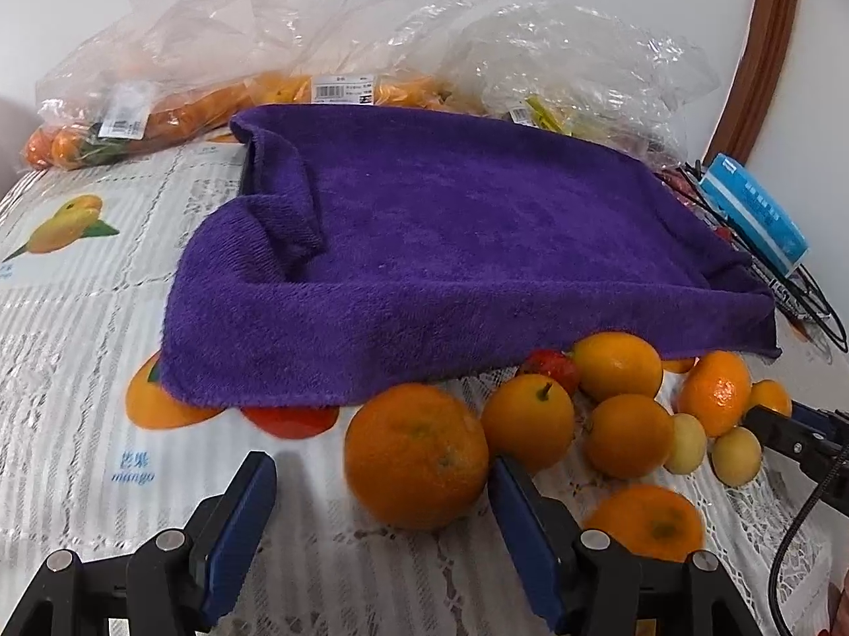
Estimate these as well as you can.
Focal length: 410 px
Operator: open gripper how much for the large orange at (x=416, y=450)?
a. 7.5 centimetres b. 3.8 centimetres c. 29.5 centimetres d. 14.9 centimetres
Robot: b. 3.8 centimetres
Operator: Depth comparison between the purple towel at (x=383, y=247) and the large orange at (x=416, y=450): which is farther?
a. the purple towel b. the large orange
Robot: a. the purple towel
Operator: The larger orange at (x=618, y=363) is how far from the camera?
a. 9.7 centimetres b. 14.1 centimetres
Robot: b. 14.1 centimetres
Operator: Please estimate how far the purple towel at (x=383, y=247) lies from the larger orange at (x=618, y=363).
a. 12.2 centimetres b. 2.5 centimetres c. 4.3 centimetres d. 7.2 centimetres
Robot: a. 12.2 centimetres
